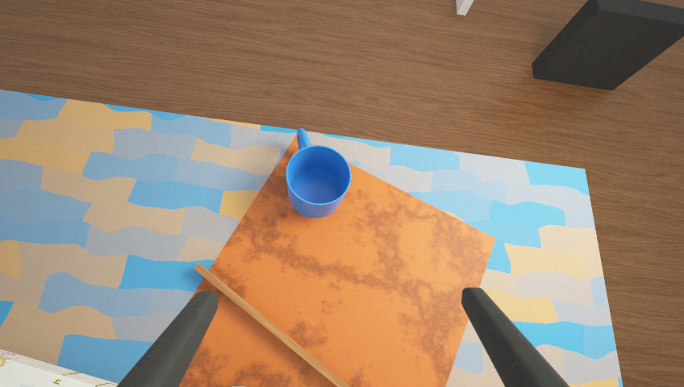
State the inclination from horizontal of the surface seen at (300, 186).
0 degrees
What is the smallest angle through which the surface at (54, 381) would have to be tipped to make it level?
0 degrees
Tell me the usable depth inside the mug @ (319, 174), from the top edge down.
57 millimetres
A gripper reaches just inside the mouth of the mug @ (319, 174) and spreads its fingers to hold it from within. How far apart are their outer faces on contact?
74 millimetres
